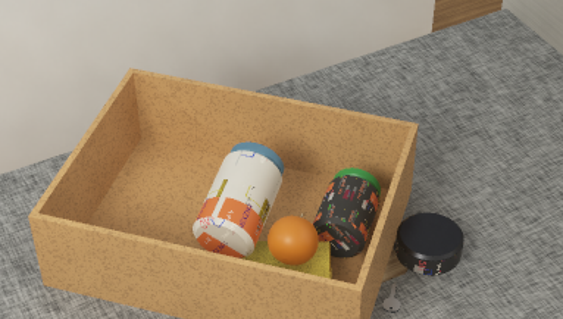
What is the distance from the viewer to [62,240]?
1.29m

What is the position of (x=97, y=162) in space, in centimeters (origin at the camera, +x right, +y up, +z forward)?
(-23.9, -0.4, 143.0)

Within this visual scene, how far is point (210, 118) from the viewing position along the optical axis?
149.9 centimetres

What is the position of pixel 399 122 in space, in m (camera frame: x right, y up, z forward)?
(0.152, 0.047, 1.408)

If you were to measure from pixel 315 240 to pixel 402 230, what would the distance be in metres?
0.14

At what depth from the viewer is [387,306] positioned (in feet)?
4.36

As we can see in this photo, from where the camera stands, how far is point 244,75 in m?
1.93

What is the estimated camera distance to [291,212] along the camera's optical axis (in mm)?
1452

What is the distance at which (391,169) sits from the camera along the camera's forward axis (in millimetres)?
1460

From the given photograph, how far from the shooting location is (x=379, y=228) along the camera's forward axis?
4.150ft

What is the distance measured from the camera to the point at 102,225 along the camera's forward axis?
1.44 meters

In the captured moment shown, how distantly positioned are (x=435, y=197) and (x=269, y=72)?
1.870ft

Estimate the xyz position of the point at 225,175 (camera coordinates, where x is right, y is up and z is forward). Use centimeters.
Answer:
(-6.8, -2.0, 133.8)

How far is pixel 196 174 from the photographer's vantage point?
59.40 inches

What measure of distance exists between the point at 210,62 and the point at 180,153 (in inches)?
14.56
